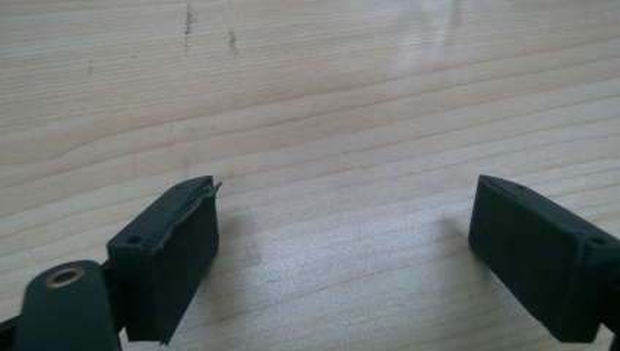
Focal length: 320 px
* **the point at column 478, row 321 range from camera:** 4 in.
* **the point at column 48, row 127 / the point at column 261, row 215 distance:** 4 in.
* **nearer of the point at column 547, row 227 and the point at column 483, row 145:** The point at column 547, row 227.
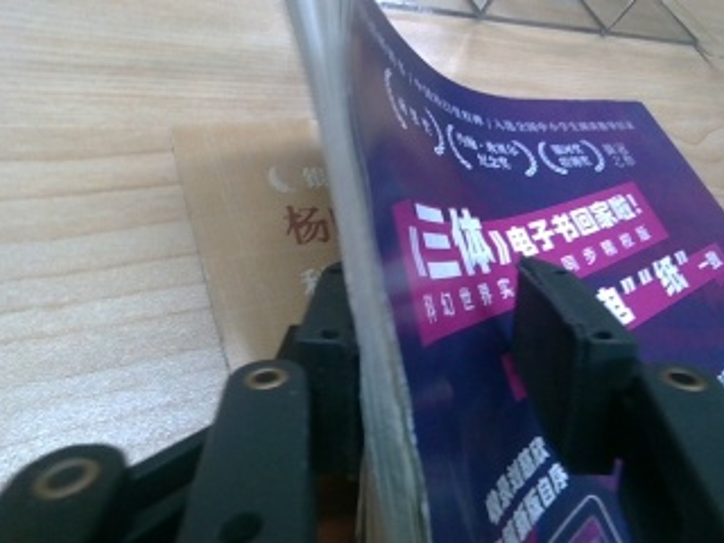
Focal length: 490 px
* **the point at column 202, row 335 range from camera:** 4 in.
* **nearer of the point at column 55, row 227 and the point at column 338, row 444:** The point at column 338, row 444.
